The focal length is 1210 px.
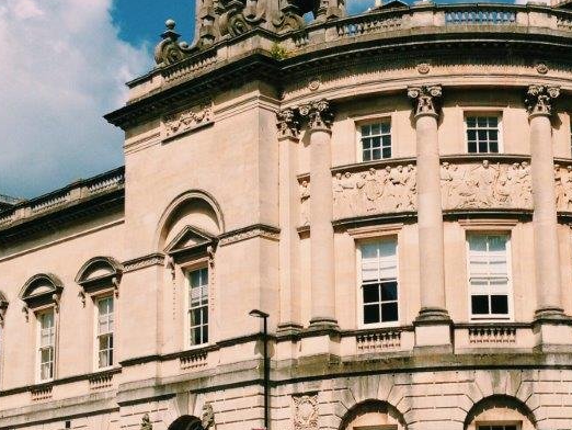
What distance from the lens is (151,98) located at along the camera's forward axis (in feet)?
137

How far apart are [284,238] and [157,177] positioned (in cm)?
616

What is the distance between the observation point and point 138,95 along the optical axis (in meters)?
42.7

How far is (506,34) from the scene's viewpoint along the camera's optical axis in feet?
119

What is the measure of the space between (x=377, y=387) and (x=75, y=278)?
16572mm

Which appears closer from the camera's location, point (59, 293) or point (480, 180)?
point (480, 180)

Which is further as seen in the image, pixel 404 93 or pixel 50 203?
pixel 50 203

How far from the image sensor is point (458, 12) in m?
36.9

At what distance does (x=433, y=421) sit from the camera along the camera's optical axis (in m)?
33.3

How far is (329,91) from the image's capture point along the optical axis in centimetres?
3769

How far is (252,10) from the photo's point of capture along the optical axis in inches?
1825

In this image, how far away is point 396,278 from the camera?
35.8 m

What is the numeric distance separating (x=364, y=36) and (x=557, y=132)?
257 inches

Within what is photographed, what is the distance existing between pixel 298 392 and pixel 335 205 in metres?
5.81

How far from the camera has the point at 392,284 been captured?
36.0 meters

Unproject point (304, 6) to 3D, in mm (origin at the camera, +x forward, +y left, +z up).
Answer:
(48186, -739, 8158)

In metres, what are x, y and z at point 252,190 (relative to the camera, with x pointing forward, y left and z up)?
(37.61, 1.01, 0.75)

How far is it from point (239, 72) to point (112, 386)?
12.4m

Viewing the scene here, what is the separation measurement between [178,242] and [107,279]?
5631mm

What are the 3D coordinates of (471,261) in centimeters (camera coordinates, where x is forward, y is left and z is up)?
(3546, -547, -136)

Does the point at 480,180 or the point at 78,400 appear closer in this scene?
the point at 480,180
